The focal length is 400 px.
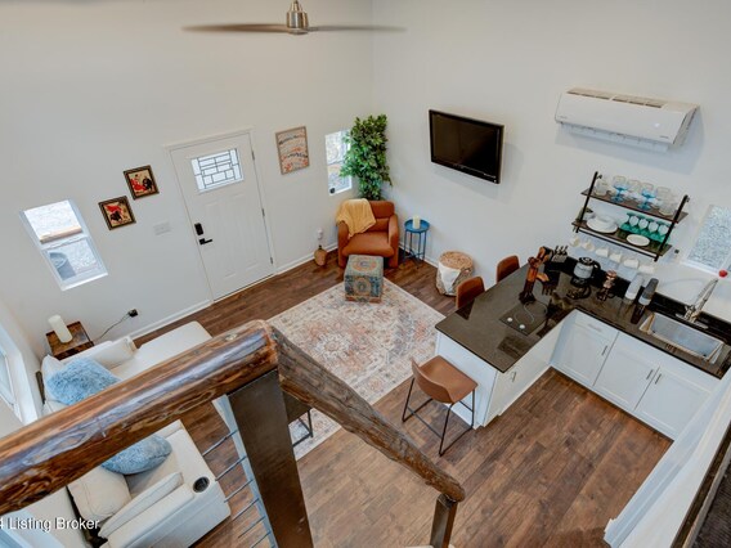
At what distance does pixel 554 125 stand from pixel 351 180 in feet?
10.5

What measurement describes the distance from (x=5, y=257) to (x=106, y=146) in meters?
1.43

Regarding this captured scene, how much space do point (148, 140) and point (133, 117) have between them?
26cm

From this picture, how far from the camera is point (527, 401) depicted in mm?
4185

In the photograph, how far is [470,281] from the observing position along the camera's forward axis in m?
4.23

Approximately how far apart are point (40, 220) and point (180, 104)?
2845 millimetres

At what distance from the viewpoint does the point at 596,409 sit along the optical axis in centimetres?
408

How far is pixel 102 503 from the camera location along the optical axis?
261 centimetres

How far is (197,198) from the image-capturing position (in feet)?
16.1

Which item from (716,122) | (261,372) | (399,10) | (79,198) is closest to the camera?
(261,372)

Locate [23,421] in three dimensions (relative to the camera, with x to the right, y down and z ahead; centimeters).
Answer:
(-228, 98, 267)

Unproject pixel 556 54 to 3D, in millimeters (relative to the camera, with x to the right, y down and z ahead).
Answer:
(1879, -2154, 3866)

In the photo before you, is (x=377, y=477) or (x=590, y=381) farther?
(x=590, y=381)

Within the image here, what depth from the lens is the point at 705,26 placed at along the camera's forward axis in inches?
118

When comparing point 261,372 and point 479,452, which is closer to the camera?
point 261,372

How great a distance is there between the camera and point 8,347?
346cm

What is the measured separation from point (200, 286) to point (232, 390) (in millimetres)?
5190

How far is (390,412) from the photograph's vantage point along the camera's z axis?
4091 mm

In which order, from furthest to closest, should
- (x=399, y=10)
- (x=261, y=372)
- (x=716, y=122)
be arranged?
(x=399, y=10) → (x=716, y=122) → (x=261, y=372)

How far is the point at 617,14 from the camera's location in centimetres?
339

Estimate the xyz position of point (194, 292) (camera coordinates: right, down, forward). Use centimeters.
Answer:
(-230, 25, 536)

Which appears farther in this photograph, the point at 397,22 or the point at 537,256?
the point at 397,22

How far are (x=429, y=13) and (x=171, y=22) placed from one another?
2.90m
